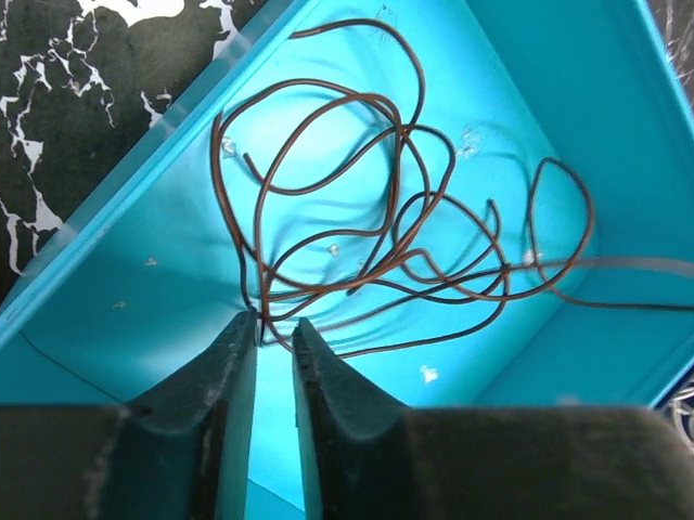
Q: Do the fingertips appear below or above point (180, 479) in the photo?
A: Above
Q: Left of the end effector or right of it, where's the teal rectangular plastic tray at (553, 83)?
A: right
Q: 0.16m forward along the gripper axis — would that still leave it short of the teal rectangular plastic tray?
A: Nope
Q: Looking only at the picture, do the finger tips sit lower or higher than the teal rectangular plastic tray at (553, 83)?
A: Lower
